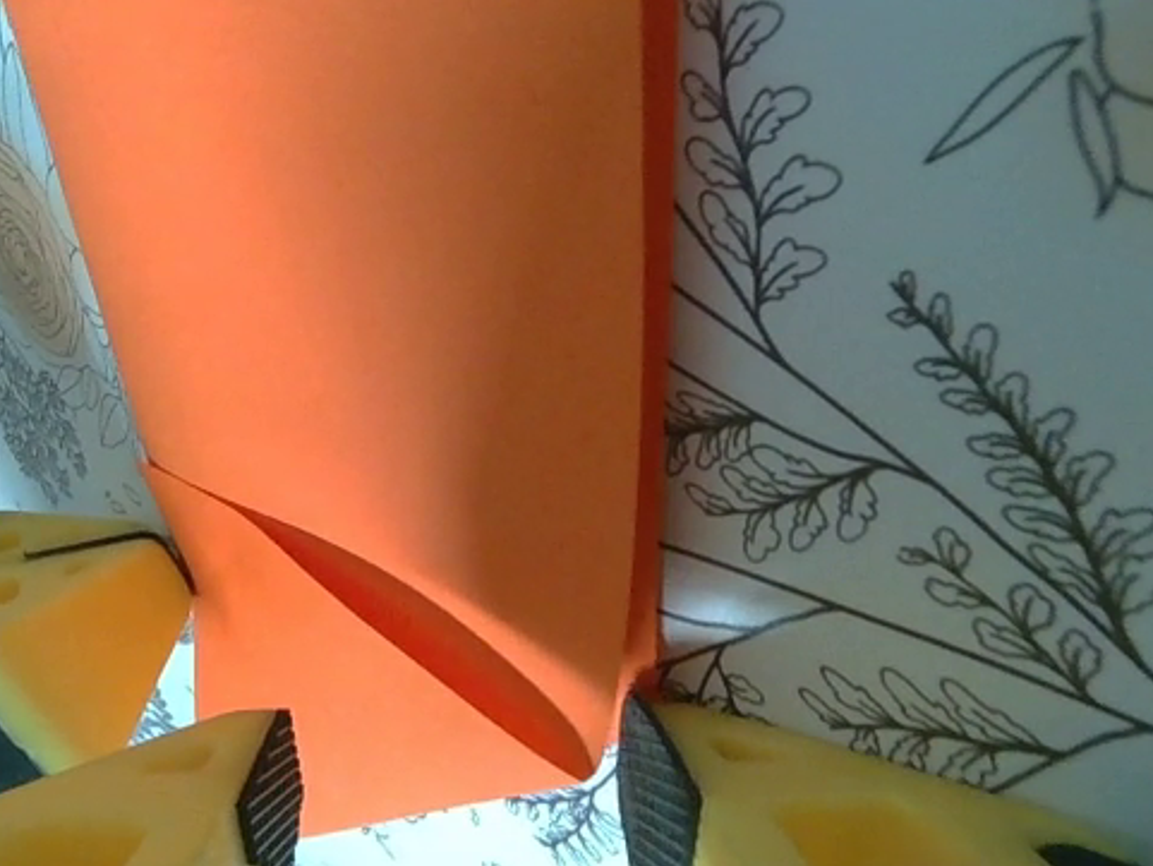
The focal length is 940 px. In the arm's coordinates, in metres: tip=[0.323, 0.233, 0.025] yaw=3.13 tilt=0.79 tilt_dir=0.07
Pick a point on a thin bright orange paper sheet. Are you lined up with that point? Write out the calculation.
Thin bright orange paper sheet: at (351, 56)
Going straight down, the gripper lands at: (535, 685)
Gap right in the picture ~ -0.022 m
Gap up in the picture ~ 0.062 m
Picture right, in the arm's axes = (cos(yaw), sin(yaw)) = (cos(3.13), sin(3.13)) = (-1.000, 0.012)
Picture up, in the arm's axes = (-sin(yaw), cos(yaw)) = (-0.012, -1.000)
Move = gap right * picture right + gap up * picture up = -0.022 * (-1.000, 0.012) + 0.062 * (-0.012, -1.000) = (0.021, -0.062) m
Target = tip + move = (0.323, 0.233) + (0.021, -0.062) = (0.344, 0.171) m
Distance to move = sqrt(0.021**2 + (-0.062)**2) = 0.065 m
Lined up (within 0.02 m)? 0.065 >= 0.02, so no
